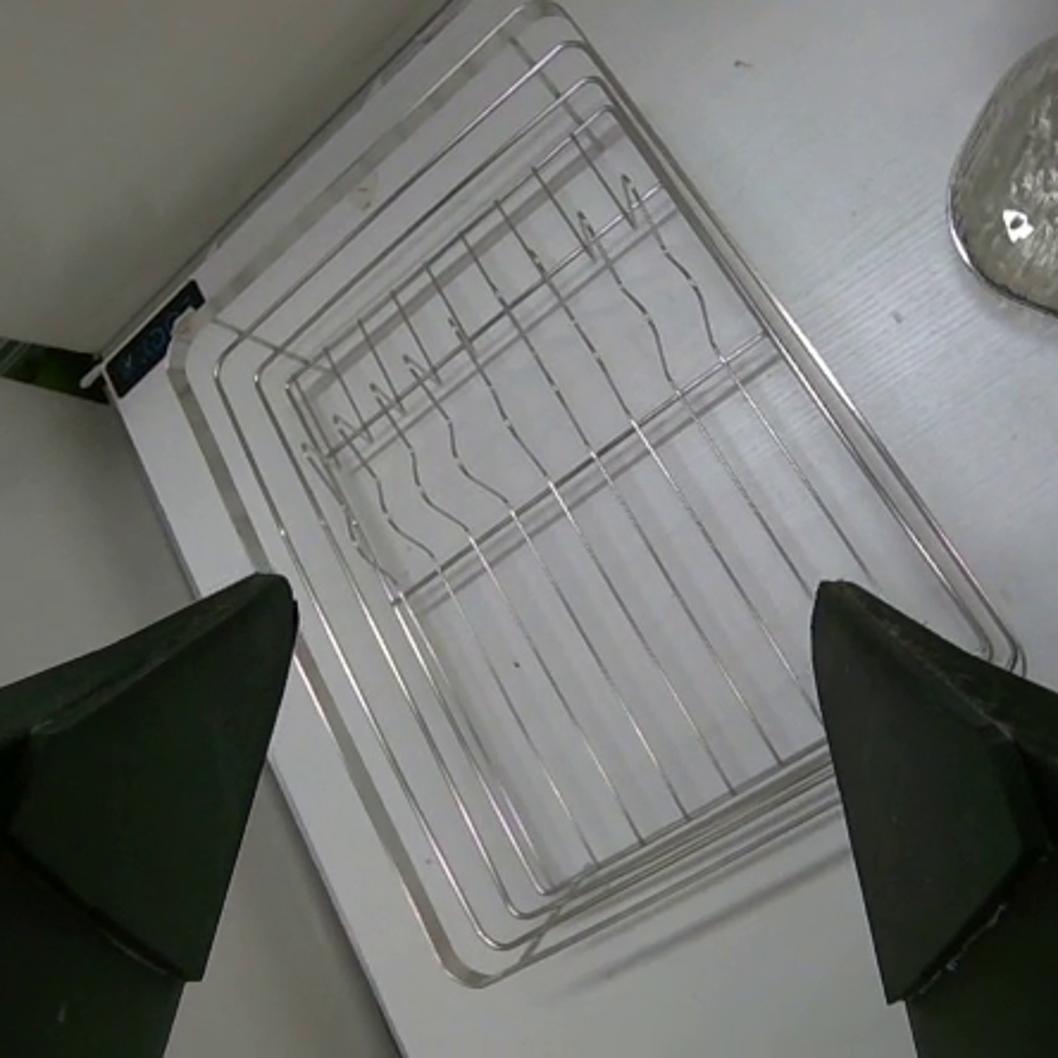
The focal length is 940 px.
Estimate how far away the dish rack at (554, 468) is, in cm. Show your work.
True size ~ 50.5 cm
Edge pixels: (319, 201), (760, 846)
Apparent size = sqrt((760 - 319)**2 + (846 - 201)**2) = 781 px
Distance = focal length * true size / apparent size = 940 * 50.5 / 781 = 60.8 cm
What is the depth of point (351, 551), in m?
0.62
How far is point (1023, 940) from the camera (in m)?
0.08
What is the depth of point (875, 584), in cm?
48.4
